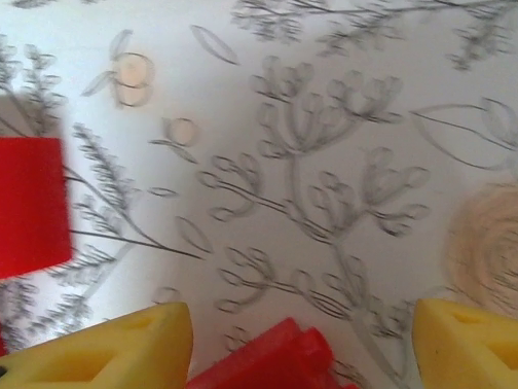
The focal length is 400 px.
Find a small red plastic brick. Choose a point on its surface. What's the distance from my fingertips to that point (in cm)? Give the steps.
Where the fingertips would meet: pixel (303, 319), depth ≈ 9.3 cm
Small red plastic brick: pixel (17, 215), depth ≈ 9.1 cm
Forward = object depth − fingertip depth = 9.1 − 9.3 = -0.2 cm
Right of the fingertips ≈ -6.6 cm
Down from the fingertips ≈ -2.4 cm
Straight-line distance = √(forward² + right² + down²) = √((-0.2)² + (-6.6)² + (-2.4)²) = 7.0 cm
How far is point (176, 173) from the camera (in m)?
0.101
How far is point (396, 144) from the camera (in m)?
0.098
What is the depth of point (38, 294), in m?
0.103
